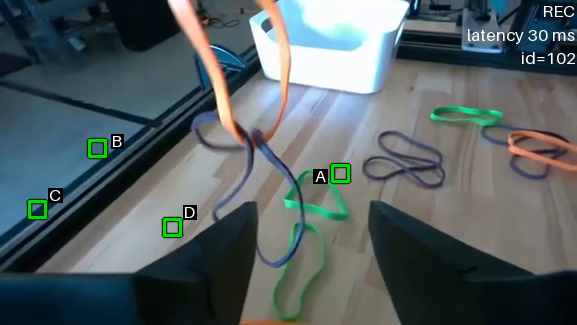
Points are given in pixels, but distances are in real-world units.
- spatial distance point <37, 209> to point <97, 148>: 48 centimeters
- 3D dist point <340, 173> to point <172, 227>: 16 centimeters
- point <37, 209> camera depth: 144 centimeters
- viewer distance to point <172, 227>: 25 centimeters
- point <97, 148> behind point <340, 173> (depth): 150 centimeters
